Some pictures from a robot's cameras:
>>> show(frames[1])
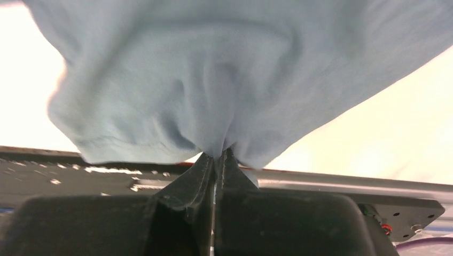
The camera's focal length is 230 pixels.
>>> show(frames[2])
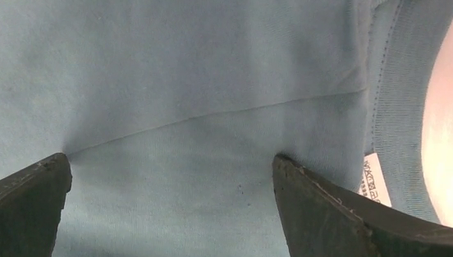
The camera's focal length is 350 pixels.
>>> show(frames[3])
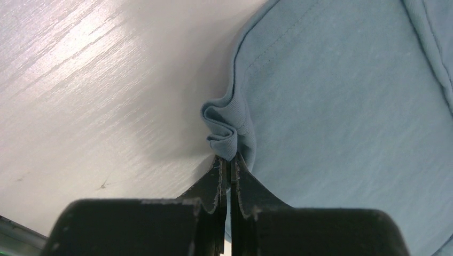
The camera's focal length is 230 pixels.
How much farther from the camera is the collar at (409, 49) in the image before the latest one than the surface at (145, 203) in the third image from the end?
4.1 in
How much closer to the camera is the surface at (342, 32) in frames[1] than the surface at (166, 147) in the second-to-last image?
1.1 in
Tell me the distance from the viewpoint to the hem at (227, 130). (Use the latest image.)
5.4 in
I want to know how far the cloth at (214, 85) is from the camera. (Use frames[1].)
5.4 in
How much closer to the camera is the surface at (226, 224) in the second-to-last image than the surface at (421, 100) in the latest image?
1.2 in
